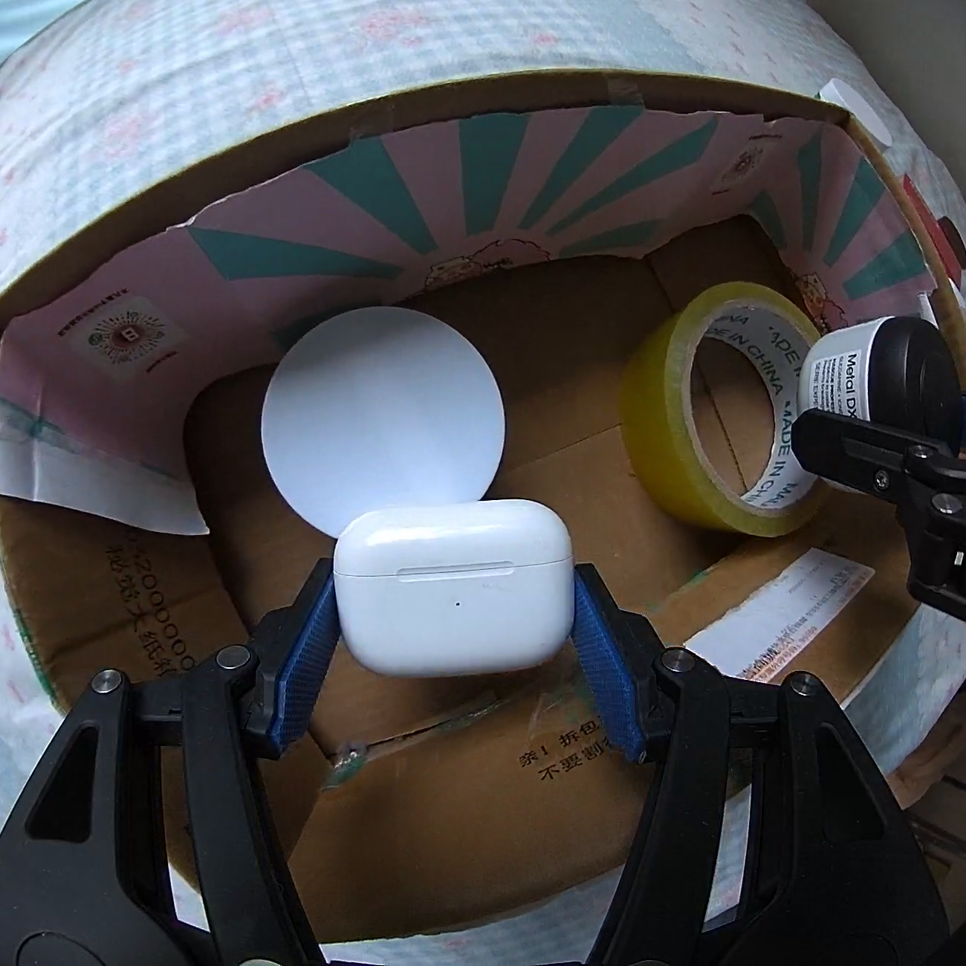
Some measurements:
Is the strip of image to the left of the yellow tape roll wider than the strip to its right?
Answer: yes
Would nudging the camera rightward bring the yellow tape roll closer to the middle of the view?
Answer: yes
